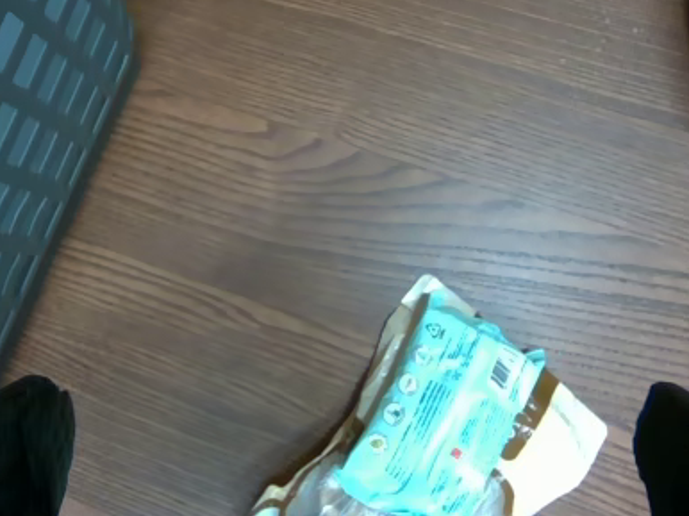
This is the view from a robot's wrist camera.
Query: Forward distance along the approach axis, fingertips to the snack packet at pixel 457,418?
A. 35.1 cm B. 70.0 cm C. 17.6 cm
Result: C
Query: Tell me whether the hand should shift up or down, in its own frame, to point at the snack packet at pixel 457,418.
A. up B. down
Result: B
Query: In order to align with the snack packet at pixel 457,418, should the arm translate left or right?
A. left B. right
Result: B
